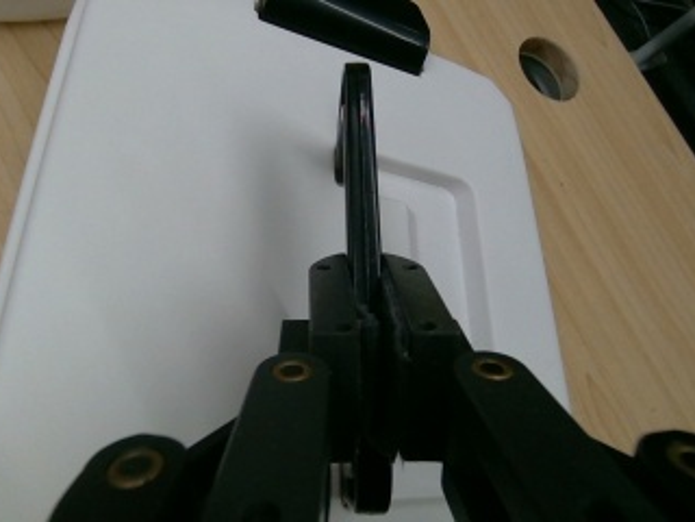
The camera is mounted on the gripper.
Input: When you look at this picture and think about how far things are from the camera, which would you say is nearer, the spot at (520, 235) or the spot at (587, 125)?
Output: The spot at (520, 235).
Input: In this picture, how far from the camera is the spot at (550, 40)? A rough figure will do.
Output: 332 mm.
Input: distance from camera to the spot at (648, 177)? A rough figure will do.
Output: 324 mm.
